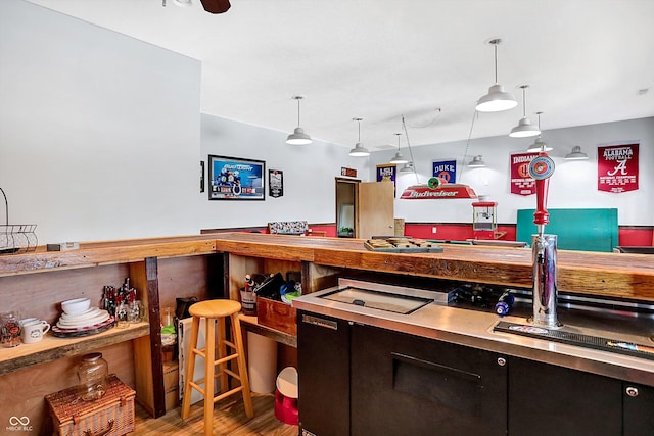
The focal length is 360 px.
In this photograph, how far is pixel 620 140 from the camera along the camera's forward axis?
5547 millimetres

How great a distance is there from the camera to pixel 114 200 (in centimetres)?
266

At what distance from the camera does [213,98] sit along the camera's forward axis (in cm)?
420

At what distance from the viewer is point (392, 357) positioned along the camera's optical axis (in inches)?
51.0

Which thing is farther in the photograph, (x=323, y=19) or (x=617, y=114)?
(x=617, y=114)

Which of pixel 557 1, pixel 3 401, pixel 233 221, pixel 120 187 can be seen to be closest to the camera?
pixel 3 401

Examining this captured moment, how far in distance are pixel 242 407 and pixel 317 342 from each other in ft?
3.27

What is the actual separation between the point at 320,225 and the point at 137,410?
4.90 m

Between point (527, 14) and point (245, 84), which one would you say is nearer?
point (527, 14)

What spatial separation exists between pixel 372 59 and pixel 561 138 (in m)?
4.56

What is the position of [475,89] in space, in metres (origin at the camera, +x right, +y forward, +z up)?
(1.64, 3.91, 1.42)

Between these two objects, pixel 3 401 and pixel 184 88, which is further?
pixel 184 88

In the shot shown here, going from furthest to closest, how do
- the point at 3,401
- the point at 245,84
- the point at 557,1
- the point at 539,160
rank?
1. the point at 245,84
2. the point at 557,1
3. the point at 3,401
4. the point at 539,160

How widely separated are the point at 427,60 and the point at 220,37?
1767mm

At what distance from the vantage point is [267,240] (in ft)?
7.35

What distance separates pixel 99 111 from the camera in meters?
2.58

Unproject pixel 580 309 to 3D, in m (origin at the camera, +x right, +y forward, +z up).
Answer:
(0.95, 1.33, -0.34)

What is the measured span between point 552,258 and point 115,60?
120 inches

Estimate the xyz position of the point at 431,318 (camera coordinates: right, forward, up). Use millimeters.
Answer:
(377, 1282, -361)

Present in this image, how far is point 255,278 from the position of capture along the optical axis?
2.37m

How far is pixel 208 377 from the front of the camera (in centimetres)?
186

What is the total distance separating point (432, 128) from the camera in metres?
5.80

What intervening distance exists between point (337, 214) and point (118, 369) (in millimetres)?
5870
